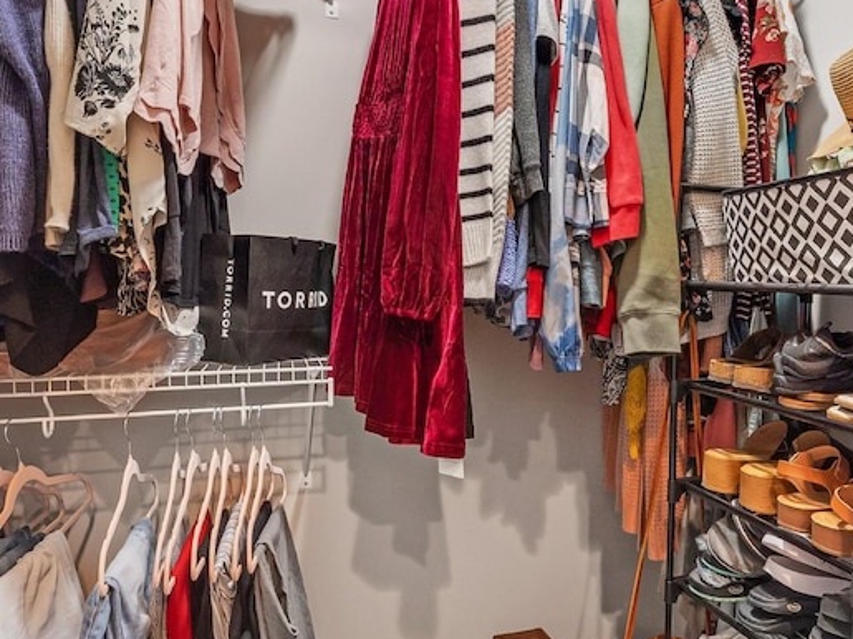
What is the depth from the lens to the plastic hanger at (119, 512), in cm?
142.1
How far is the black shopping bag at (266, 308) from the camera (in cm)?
157.7
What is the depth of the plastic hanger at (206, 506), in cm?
147.1
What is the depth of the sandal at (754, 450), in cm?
139.2
